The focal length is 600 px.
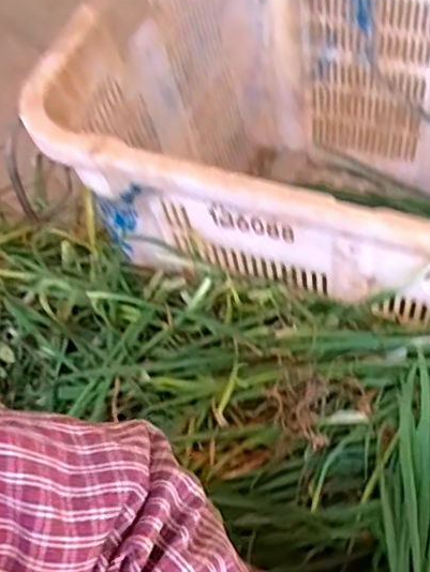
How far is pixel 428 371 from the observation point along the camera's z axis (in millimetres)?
484

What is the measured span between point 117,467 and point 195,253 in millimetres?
410

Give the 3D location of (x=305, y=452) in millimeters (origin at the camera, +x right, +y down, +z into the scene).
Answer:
(74, 138, 487)

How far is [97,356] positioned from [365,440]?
331mm

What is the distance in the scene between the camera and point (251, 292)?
0.634 metres

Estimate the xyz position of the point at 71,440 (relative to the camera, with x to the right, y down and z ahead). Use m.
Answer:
(-0.065, 0.071, 0.282)

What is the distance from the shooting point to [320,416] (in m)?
0.490

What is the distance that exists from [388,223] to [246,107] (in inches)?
22.46

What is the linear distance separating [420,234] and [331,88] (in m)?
0.531

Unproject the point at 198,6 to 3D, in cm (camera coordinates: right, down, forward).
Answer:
(-0.9, -33.8, 89.1)

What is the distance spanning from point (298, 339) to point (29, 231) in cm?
56.2

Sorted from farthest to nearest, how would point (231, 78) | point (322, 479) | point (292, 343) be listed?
point (231, 78), point (292, 343), point (322, 479)

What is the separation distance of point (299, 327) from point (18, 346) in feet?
1.159

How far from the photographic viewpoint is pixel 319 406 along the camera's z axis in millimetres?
496

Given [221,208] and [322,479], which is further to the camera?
[221,208]

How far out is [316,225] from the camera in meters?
0.534

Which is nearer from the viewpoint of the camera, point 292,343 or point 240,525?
point 240,525

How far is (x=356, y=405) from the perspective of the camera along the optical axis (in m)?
0.492

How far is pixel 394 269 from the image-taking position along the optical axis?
0.562 meters

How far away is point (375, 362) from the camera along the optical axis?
20.24 inches

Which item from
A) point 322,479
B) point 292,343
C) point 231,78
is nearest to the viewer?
point 322,479

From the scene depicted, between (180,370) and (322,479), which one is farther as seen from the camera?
(180,370)

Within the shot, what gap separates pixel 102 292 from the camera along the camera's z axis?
2.270 feet
